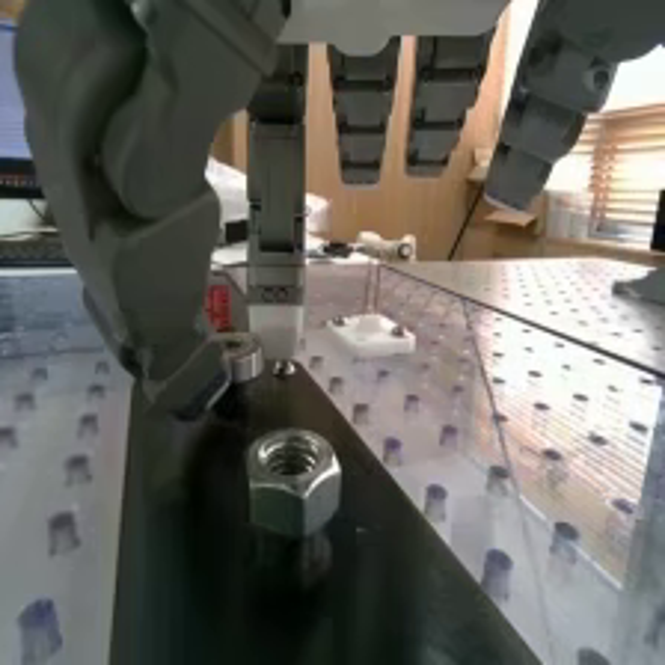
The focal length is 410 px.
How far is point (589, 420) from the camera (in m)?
0.162
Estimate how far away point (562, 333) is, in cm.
26.9
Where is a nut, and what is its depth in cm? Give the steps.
Pixel: (307, 479)
Edges: (250, 483), (339, 483)
Size in pixels = 339 - 250 = 89 px
Physical size ≈ 1.7 cm
Depth = focal length * physical size / size in pixels = 410 * 1.7 / 89 = 7.8 cm
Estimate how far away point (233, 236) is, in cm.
100.5
